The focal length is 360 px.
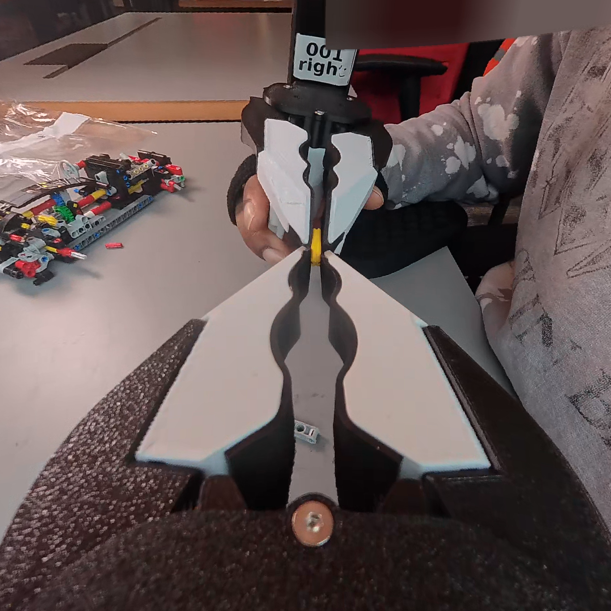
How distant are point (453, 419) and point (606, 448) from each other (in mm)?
166

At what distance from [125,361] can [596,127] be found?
1.135ft

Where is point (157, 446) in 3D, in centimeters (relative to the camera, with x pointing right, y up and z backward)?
(-2.7, -2.6, -6.8)

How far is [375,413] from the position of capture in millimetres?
73

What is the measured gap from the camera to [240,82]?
0.688m

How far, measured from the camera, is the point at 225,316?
3.91 inches

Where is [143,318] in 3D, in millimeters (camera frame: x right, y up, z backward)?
(-135, -10, -304)

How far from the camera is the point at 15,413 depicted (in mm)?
246

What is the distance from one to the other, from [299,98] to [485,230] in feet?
1.119

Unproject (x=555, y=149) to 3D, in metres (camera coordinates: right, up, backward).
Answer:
(0.174, 0.109, -0.242)

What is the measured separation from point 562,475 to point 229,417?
6.1cm

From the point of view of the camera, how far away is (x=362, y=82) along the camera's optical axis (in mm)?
892

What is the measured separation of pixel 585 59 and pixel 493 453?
0.948 ft

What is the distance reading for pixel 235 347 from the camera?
89mm

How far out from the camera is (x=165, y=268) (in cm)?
35.0

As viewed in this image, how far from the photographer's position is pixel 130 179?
407 mm

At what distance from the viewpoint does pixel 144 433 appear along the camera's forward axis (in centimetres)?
7.0

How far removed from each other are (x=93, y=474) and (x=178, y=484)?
0.049 ft
